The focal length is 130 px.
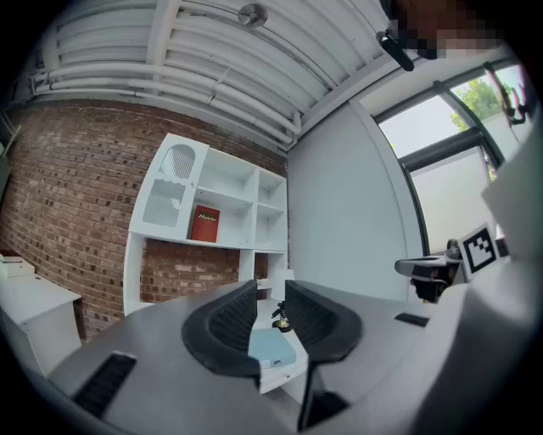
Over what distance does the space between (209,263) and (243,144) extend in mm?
1349

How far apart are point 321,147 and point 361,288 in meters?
1.432

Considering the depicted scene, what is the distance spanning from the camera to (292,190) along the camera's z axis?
1.596m

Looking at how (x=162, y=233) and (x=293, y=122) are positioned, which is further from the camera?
(x=293, y=122)

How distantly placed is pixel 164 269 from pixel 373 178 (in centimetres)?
168.4

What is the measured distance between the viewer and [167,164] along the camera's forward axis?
0.615 meters

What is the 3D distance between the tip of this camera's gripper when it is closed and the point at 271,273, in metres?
1.014

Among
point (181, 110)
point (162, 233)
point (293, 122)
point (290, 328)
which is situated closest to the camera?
point (162, 233)

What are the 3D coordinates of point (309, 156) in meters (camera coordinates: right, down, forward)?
(0.471, -0.741, 1.458)

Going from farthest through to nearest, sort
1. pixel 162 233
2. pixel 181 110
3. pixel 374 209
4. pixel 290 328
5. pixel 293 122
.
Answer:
pixel 293 122 → pixel 181 110 → pixel 374 209 → pixel 290 328 → pixel 162 233

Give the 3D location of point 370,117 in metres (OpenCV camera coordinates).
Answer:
(0.916, -0.917, 0.827)

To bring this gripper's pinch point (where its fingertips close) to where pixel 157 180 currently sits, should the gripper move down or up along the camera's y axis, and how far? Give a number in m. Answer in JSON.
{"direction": "up", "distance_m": 0.258}

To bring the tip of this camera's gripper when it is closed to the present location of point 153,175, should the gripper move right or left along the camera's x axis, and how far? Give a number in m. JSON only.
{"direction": "left", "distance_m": 0.663}

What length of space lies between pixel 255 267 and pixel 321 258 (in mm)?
595

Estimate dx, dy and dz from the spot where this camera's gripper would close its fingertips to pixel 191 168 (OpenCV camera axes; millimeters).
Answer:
(-500, -353, 584)

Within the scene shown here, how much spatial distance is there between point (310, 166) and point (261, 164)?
1.929ft

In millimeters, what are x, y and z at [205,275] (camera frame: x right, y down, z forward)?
(-498, 449, 872)

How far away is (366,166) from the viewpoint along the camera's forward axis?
0.865m

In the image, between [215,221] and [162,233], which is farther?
[215,221]

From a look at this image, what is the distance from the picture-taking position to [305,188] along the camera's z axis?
4.612 feet

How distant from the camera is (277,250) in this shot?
0.931 m

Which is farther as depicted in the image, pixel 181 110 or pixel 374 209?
pixel 181 110

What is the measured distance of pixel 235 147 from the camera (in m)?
1.339

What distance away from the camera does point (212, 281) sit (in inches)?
35.02

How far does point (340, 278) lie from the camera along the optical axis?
2.906 feet

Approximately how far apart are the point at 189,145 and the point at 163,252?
2.509 feet

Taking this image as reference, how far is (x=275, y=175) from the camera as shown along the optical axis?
112.3 centimetres
